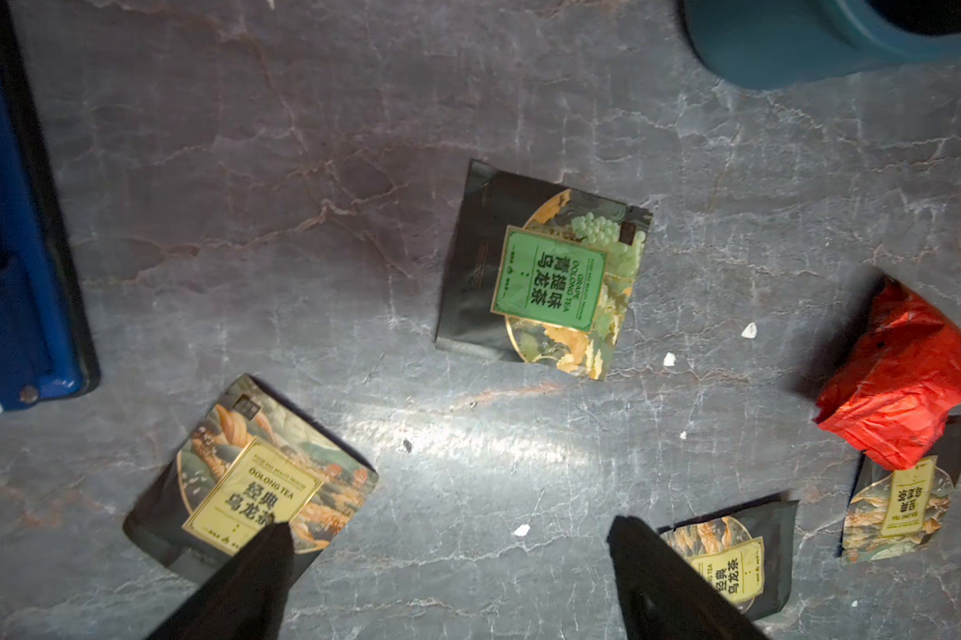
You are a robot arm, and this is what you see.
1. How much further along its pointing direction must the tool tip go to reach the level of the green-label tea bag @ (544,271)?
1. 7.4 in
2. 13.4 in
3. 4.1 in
3
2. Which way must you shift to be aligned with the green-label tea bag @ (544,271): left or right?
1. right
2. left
1
